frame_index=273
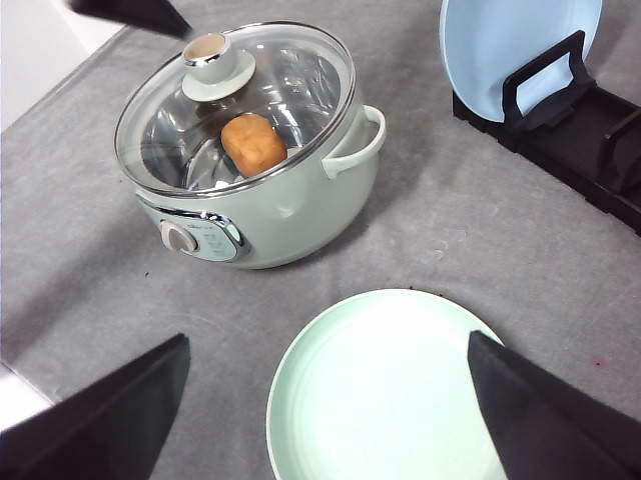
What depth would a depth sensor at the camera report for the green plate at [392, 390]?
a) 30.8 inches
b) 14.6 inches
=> b) 14.6 inches
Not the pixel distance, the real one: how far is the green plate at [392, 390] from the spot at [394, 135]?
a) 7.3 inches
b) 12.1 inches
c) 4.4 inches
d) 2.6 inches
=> b) 12.1 inches
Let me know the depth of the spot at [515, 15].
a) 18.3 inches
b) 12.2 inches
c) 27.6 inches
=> a) 18.3 inches
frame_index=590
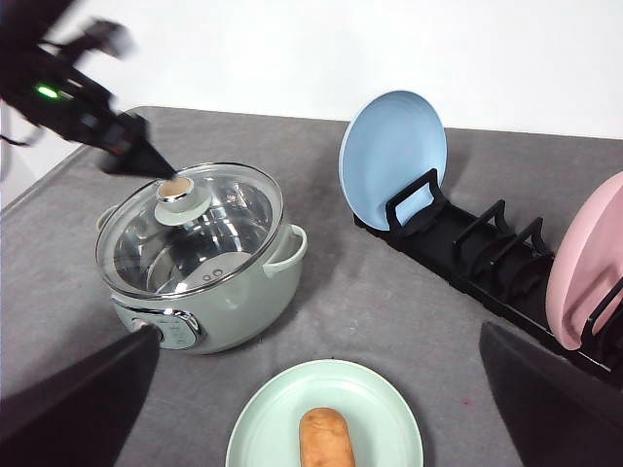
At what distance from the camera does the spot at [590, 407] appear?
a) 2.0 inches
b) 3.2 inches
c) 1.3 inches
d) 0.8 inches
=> b) 3.2 inches
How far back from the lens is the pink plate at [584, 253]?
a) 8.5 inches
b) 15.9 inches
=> b) 15.9 inches
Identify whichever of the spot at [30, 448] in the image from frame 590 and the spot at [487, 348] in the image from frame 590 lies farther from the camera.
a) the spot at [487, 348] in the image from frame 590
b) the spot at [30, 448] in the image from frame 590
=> a) the spot at [487, 348] in the image from frame 590
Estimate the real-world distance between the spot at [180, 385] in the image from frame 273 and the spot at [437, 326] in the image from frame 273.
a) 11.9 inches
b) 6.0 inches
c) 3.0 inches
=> a) 11.9 inches
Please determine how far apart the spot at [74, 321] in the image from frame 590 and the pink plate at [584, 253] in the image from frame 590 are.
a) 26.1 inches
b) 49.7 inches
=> a) 26.1 inches
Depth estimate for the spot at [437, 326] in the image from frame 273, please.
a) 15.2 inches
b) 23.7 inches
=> a) 15.2 inches
